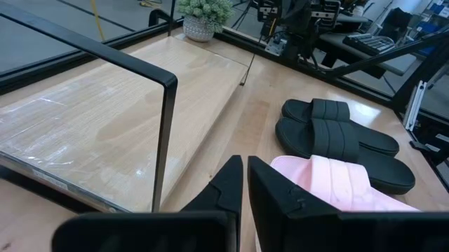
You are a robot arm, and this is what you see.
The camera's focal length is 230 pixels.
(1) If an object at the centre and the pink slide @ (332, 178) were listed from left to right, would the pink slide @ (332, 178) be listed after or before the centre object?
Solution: after
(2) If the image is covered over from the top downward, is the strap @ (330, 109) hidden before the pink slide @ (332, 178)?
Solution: yes
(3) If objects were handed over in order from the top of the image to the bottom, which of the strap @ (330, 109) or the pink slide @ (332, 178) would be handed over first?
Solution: the strap
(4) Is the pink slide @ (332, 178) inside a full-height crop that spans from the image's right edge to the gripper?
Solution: yes
